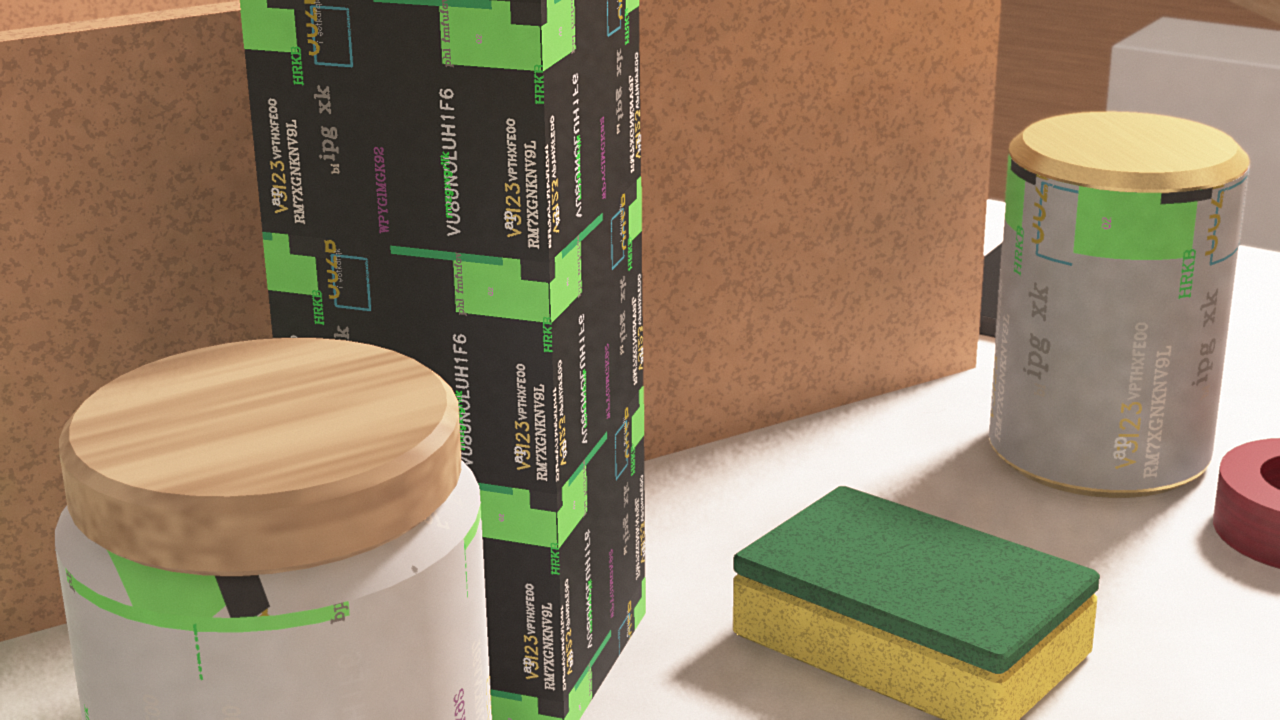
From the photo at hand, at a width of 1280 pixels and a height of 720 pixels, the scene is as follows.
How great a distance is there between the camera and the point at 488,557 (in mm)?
463

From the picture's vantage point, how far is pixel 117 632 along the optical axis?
1.034 feet

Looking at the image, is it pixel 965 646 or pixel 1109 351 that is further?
pixel 1109 351

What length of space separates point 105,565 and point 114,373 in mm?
212

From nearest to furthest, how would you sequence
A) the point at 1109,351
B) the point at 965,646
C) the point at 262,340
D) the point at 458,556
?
the point at 458,556 → the point at 262,340 → the point at 965,646 → the point at 1109,351

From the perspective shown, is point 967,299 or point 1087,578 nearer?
point 1087,578

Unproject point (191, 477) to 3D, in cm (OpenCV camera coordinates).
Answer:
(-7.5, 2.0, 31.0)

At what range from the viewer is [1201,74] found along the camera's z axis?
2914 mm

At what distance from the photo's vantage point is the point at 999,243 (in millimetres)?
799

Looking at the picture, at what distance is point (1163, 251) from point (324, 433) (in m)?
0.32

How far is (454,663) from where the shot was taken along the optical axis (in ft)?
1.10

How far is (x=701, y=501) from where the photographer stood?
601mm

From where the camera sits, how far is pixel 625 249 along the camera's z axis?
1.570ft

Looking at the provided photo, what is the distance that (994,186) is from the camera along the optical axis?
10.961 feet

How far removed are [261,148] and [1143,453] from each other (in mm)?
302

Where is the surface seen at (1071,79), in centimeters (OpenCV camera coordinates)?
(93.2, -60.6, 400.6)

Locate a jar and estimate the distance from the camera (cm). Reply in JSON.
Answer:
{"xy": [273, 540], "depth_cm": 30.5}

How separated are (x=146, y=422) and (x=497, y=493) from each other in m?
0.14

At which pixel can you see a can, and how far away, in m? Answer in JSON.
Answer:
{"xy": [1115, 300], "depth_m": 0.569}
